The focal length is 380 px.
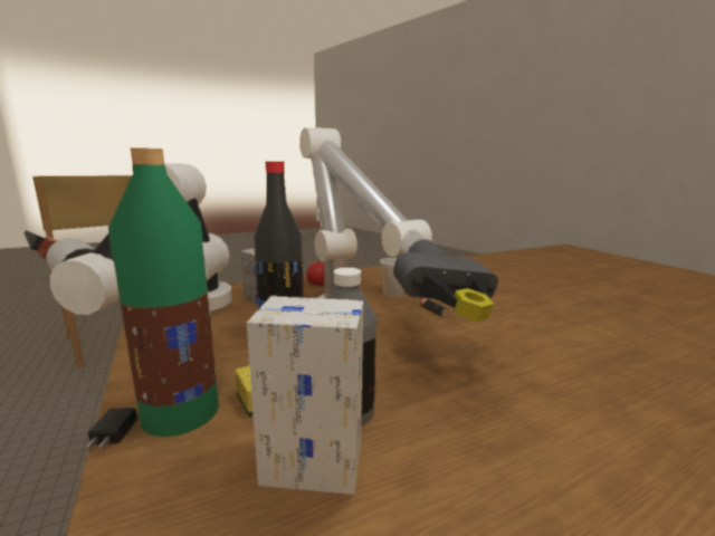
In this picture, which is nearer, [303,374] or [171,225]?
[303,374]

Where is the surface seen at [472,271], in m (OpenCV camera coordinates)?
(0.147, 0.005, 0.483)

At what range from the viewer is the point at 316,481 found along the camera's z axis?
35.2 centimetres

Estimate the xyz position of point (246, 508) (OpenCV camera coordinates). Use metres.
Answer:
(-0.099, 0.215, 0.337)

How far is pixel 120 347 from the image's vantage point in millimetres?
623

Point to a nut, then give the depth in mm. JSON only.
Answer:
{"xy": [473, 307], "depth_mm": 420}

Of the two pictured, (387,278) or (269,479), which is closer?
(269,479)

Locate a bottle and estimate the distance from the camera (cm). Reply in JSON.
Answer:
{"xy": [277, 242], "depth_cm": 56.9}

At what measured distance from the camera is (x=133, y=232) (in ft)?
1.185

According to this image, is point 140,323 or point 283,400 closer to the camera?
point 283,400

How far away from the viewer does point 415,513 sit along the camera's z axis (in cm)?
33.5

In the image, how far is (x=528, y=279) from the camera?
3.365 ft

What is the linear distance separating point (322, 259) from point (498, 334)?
1.167ft

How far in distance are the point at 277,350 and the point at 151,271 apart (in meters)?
0.161

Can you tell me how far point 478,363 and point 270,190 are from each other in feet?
1.369

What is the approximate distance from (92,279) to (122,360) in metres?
0.140

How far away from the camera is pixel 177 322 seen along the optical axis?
1.297ft

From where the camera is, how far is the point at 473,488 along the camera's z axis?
1.186 ft

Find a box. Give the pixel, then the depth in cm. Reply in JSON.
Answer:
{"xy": [307, 392], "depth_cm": 32.8}

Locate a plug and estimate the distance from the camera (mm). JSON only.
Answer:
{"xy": [112, 427], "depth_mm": 412}

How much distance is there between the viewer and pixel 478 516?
0.333m
